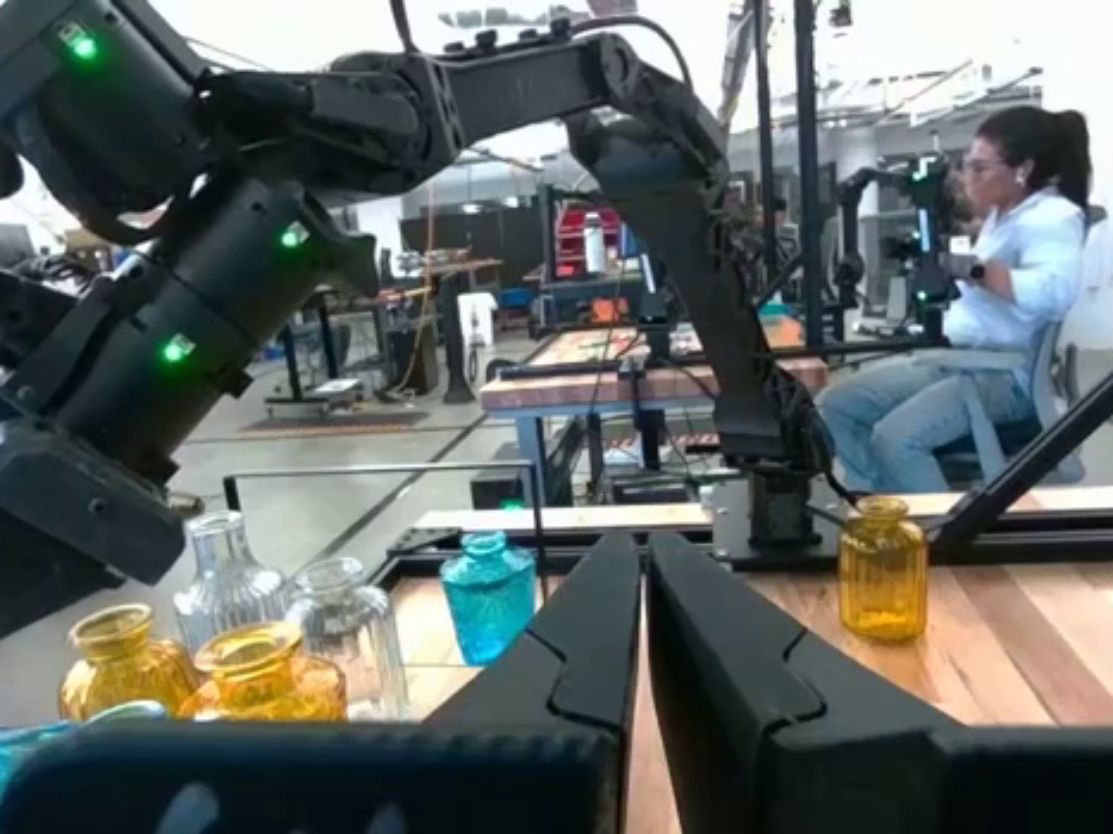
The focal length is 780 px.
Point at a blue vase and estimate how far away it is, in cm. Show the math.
Position in the image: (485, 575)
Opposite edges: (450, 605), (531, 587)
Size in the image = √((531 - 450)² + (605 - 587)²) = 83 px
True size ≈ 6.0 cm
Depth = focal length · true size / size in the image = 780 · 6.0 / 83 = 56.4 cm
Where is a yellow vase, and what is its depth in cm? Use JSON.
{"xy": [134, 666], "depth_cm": 33.9}
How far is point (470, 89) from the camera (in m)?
0.361
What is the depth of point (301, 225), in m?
0.285
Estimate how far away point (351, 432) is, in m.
5.006
